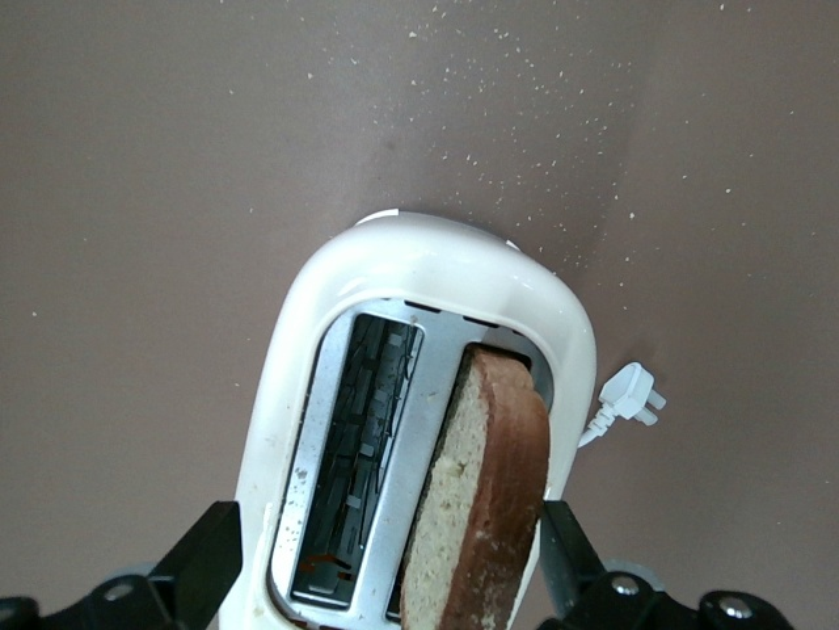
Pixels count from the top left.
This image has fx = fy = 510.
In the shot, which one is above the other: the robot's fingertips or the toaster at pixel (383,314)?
In the shot, the toaster at pixel (383,314) is above the robot's fingertips.
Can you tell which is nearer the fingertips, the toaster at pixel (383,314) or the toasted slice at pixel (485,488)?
The nearer one: the toasted slice.
